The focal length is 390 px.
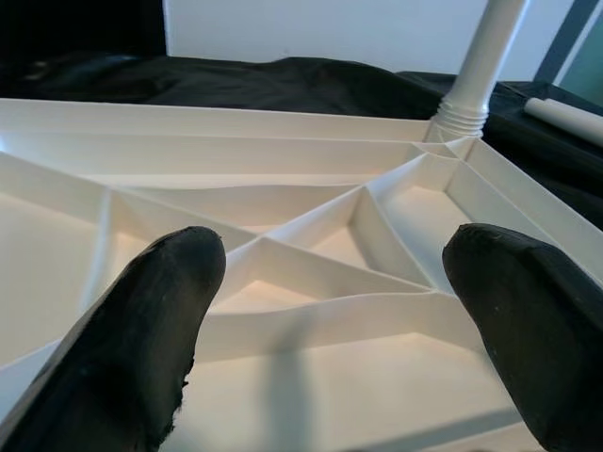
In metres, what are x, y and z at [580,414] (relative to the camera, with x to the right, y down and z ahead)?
(0.043, 0.030, 0.061)

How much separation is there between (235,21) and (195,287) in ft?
1.717

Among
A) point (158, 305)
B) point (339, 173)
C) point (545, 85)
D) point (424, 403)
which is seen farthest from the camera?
point (545, 85)

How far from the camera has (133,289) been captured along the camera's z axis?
0.217ft

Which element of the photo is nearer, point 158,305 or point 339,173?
point 158,305

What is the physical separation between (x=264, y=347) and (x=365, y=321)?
0.049m

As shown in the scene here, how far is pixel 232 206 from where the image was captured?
0.234 metres

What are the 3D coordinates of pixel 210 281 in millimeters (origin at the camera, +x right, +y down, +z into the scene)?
(-23, 14, 93)

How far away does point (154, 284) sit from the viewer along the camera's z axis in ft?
0.226

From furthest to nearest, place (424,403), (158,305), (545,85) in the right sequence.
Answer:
(545,85) > (424,403) > (158,305)

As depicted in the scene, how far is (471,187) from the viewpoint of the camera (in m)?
0.308

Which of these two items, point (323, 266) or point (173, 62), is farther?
point (173, 62)

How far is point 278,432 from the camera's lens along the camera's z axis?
0.488ft

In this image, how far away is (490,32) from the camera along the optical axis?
0.955ft

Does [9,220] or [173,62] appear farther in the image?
[173,62]

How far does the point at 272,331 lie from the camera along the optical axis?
17.3 cm

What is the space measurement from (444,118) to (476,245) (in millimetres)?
278

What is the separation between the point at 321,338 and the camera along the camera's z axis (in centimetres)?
18.2

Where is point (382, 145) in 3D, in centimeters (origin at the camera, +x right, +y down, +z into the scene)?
(6.1, -6.4, 31.1)

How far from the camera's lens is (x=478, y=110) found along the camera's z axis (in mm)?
323

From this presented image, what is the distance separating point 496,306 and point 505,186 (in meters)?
0.264

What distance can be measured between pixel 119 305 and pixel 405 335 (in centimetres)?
16.0

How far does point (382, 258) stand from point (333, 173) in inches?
4.05
